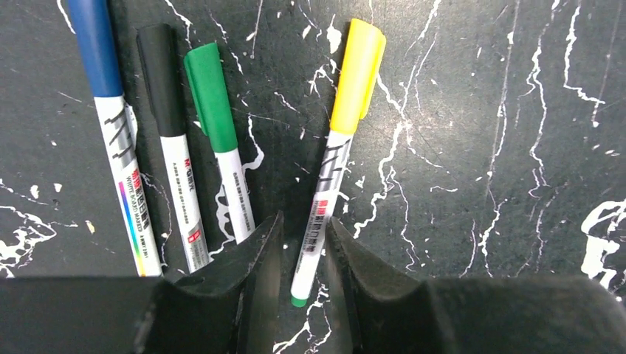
[request] Which direction, right or left, gets the yellow pen cap near (366, 38) over to the green cap near (203, 64)?
[reply] left
[request] Is the measured width of the green cap near (203, 64) below 0.026 meters? (yes/no)
[reply] yes
